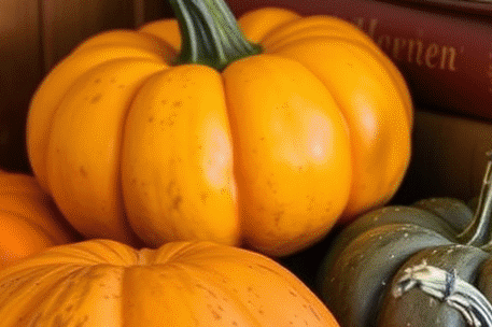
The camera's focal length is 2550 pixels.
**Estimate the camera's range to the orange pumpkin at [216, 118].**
74.2 cm.

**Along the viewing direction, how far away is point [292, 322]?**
66.5 cm.

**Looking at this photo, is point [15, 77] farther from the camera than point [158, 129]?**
Yes.

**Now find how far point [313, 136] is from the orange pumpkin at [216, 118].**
2.9 cm.

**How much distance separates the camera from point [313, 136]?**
74.7 cm.

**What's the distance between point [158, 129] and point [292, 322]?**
9.5 cm.

